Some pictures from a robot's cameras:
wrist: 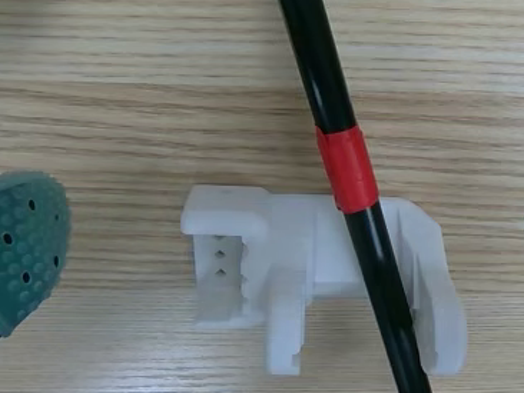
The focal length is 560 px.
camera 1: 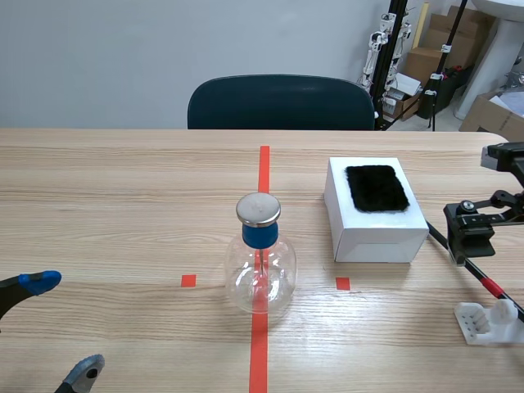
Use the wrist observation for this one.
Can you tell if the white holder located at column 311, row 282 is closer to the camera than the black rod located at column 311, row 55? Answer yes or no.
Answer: no
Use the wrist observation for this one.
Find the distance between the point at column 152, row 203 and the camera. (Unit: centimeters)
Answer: 20.6
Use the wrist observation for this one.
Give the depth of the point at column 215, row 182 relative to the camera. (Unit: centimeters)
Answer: 20.0
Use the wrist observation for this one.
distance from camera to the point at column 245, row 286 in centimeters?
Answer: 18.5
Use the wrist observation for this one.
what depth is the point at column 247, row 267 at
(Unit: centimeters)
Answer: 18.3
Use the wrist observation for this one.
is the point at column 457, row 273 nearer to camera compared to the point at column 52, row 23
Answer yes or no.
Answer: no
